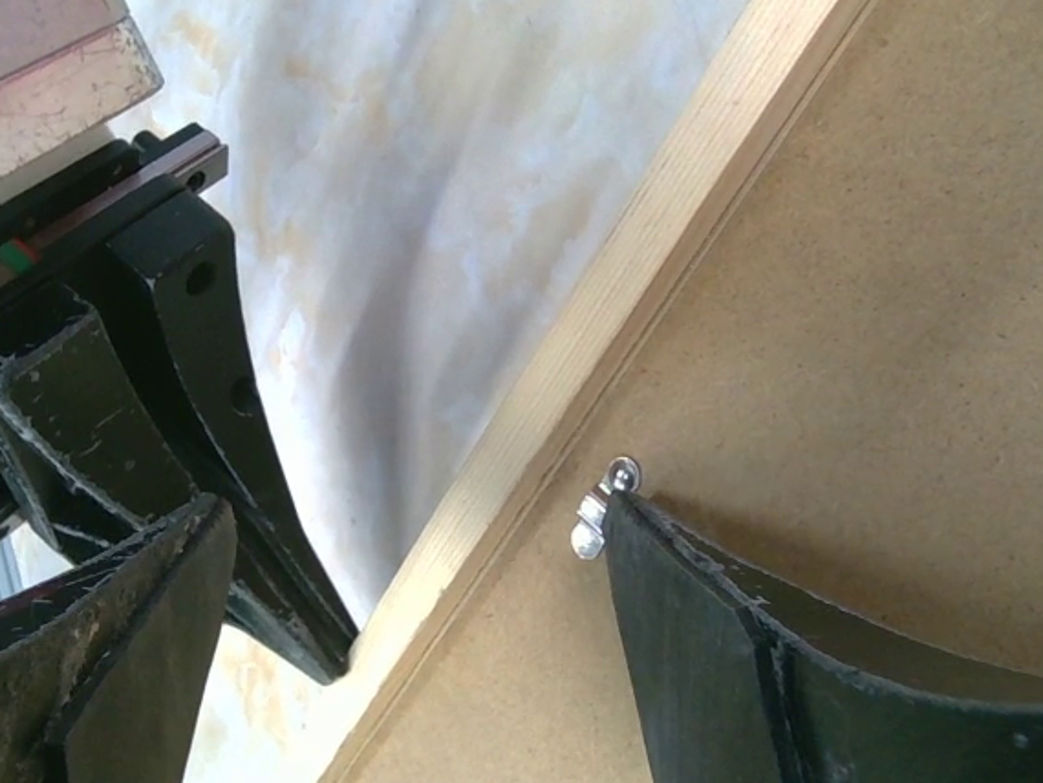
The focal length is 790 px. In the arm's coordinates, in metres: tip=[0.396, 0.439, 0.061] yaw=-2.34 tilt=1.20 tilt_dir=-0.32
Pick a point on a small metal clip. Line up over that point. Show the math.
Small metal clip: pixel (621, 478)
Spot straight below the gripper: (522, 509)
Offset right in the picture ≈ 0.022 m
Offset up in the picture ≈ 0.006 m
Picture right, in the arm's axes = (cos(yaw), sin(yaw)) = (cos(-2.34), sin(-2.34)) = (-0.696, -0.718)
Picture up, in the arm's axes = (-sin(yaw), cos(yaw)) = (0.718, -0.696)
Move = offset right × picture right + offset up × picture up = 0.022 × (-0.696, -0.718) + 0.006 × (0.718, -0.696) = (-0.011, -0.020) m
New position = tip + move = (0.396, 0.439) + (-0.011, -0.020) = (0.385, 0.419) m
Length of the move = √((-0.011)² + (-0.020)²) = 0.023 m
Lined up already (within 0.02 m)? 0.023 ≥ 0.02, so no
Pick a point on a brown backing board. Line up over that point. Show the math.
Brown backing board: pixel (912, 396)
Spot straight below the gripper: (522, 509)
Offset right in the picture ≈ 0.075 m
Offset up in the picture ≈ 0.018 m
Picture right, in the arm's axes = (cos(yaw), sin(yaw)) = (cos(-2.34), sin(-2.34)) = (-0.696, -0.718)
Picture up, in the arm's axes = (-sin(yaw), cos(yaw)) = (0.718, -0.696)
Move = offset right × picture right + offset up × picture up = 0.075 × (-0.696, -0.718) + 0.018 × (0.718, -0.696) = (-0.039, -0.066) m
New position = tip + move = (0.396, 0.439) + (-0.039, -0.066) = (0.357, 0.373) m
Length of the move = √((-0.039)² + (-0.066)²) = 0.077 m
Lined up already (within 0.02 m)? 0.077 ≥ 0.02, so no
